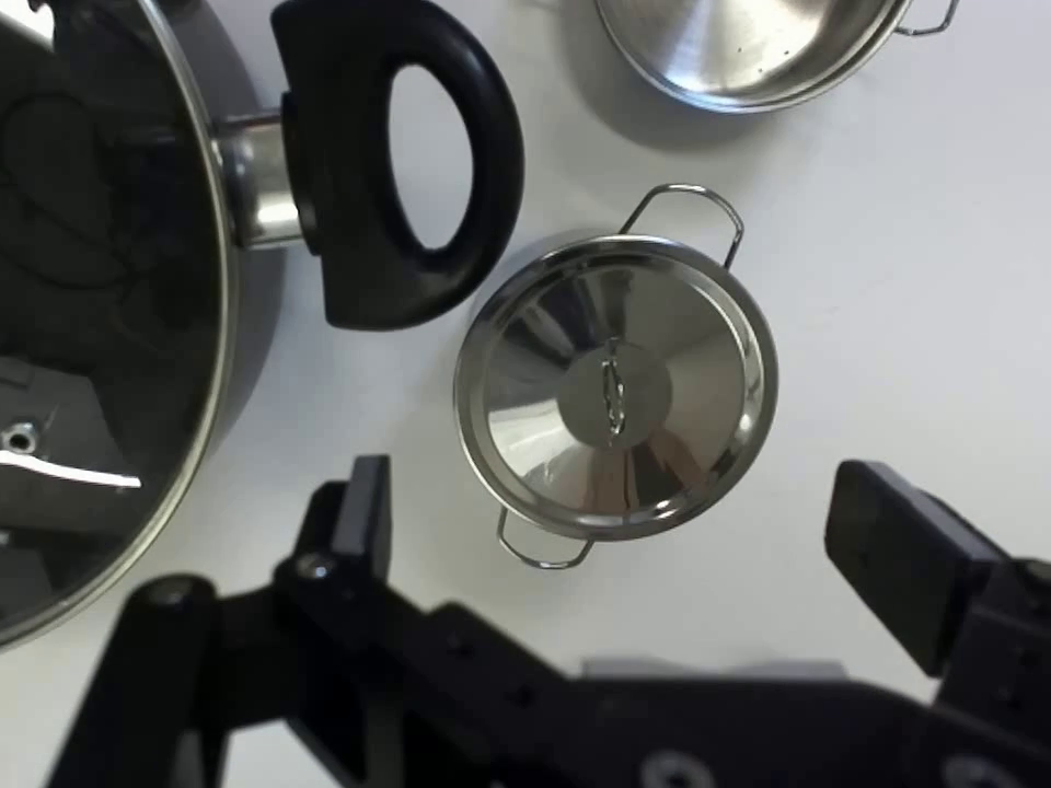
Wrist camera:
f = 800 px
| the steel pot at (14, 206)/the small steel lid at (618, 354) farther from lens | the steel pot |
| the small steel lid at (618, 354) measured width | 10 cm |
